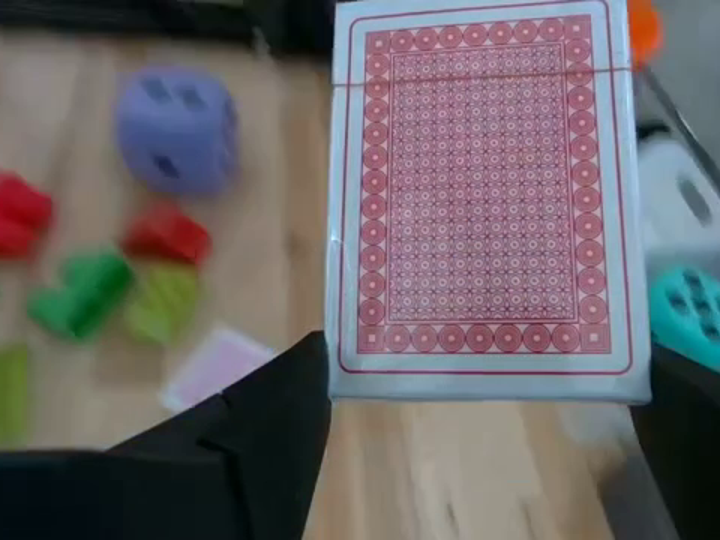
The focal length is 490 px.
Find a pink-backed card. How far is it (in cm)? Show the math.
Pixel: (486, 308)
Endpoints: (330, 201), (636, 201)
Size in pixels = 636 − 330 = 306 px
Real size ≈ 6.4 cm
Depth = focal length × real size ÷ size in pixels = 490 × 6.4 ÷ 306 = 10.2 cm
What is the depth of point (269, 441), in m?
0.071
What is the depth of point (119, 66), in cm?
50.5
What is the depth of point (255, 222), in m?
0.436
